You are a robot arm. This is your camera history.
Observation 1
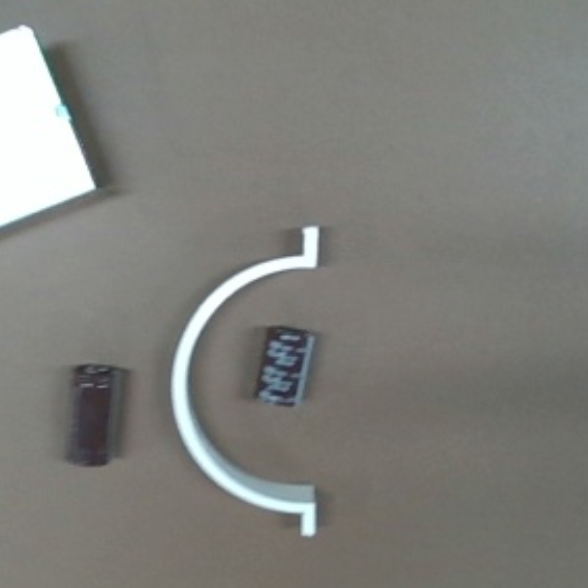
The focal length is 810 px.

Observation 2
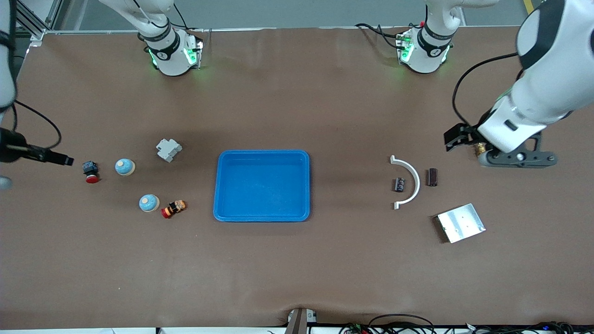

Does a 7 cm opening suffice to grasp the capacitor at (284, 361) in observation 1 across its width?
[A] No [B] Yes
B
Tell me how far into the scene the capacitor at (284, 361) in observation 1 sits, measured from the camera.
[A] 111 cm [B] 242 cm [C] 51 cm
C
